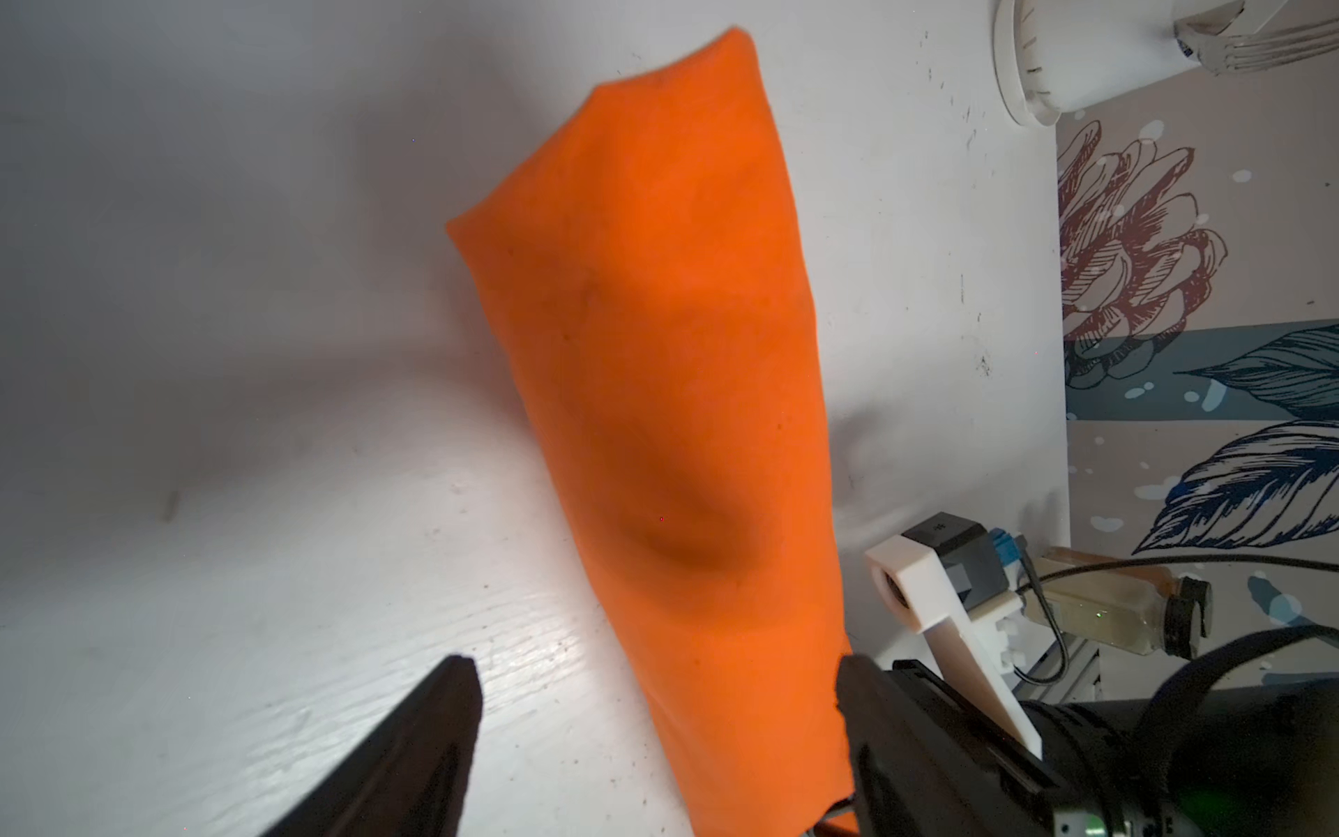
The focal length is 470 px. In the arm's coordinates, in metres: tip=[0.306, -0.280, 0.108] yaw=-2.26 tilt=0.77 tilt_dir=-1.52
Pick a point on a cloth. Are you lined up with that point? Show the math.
Cloth: at (634, 257)
Spot straight below the gripper: (514, 562)
Offset right in the picture ≈ -0.004 m
Offset up in the picture ≈ 0.081 m
Picture right, in the arm's axes = (cos(yaw), sin(yaw)) = (cos(-2.26), sin(-2.26)) = (-0.636, -0.772)
Picture up, in the arm's axes = (-sin(yaw), cos(yaw)) = (0.772, -0.636)
Move = offset right × picture right + offset up × picture up = -0.004 × (-0.636, -0.772) + 0.081 × (0.772, -0.636) = (0.065, -0.048) m
New position = tip + move = (0.306, -0.280) + (0.065, -0.048) = (0.371, -0.328) m
Length of the move = √(0.065² + (-0.048)²) = 0.081 m
Lined up (within 0.02 m)? 0.081 ≥ 0.02, so no
